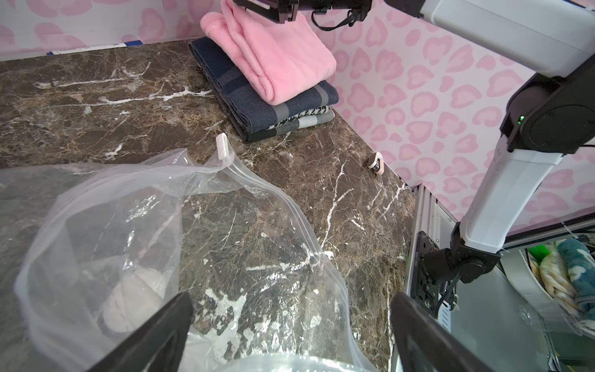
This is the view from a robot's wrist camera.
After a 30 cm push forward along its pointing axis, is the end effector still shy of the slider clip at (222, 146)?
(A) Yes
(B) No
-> B
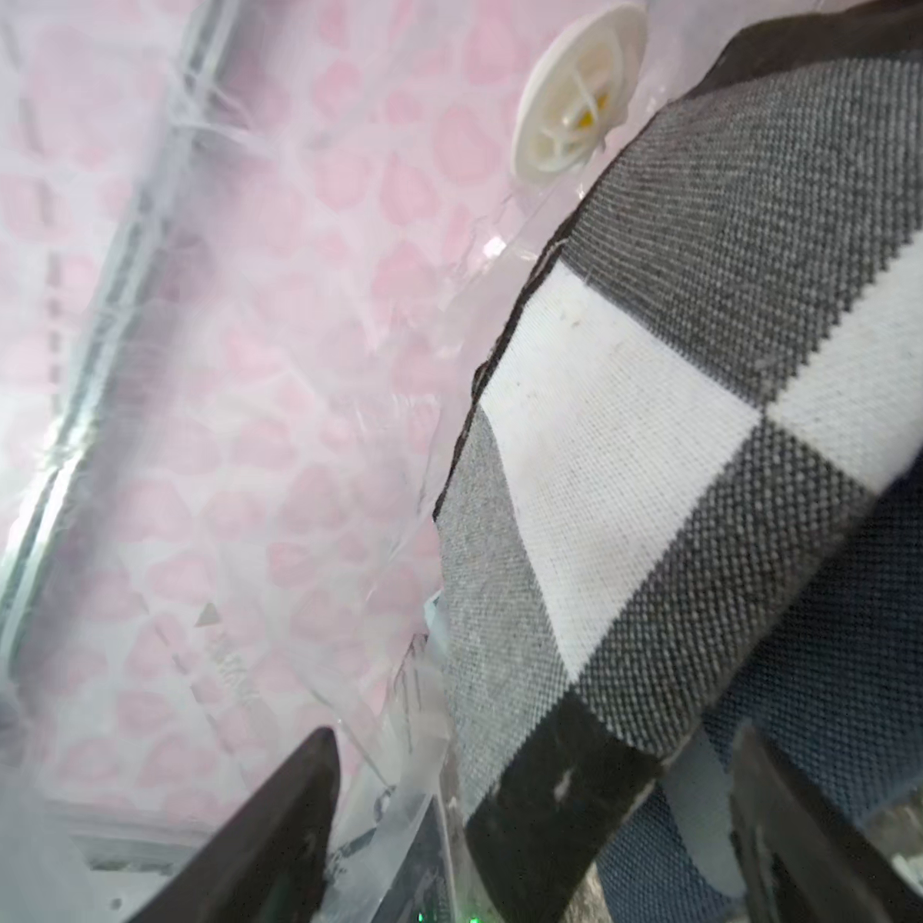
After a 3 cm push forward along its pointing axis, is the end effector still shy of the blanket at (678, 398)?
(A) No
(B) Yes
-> B
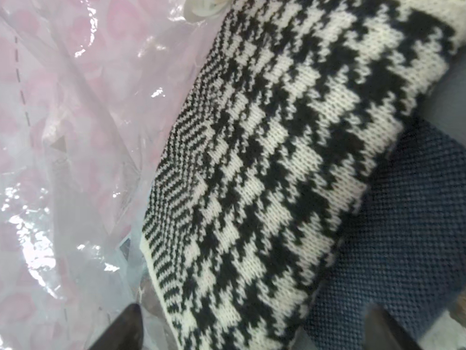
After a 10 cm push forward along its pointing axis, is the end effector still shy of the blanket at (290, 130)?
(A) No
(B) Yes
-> A
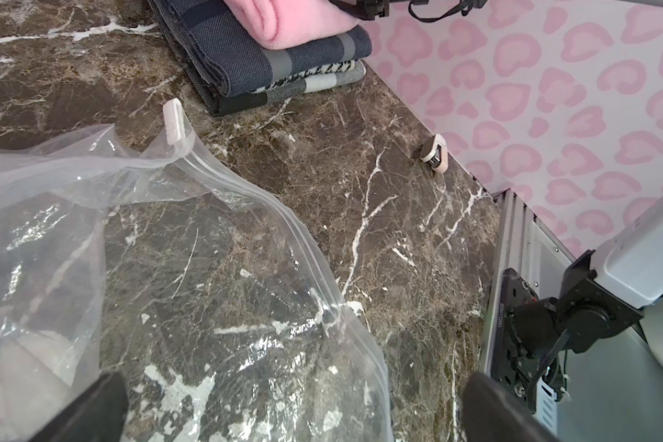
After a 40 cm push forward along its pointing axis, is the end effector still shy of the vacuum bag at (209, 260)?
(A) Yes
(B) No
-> B
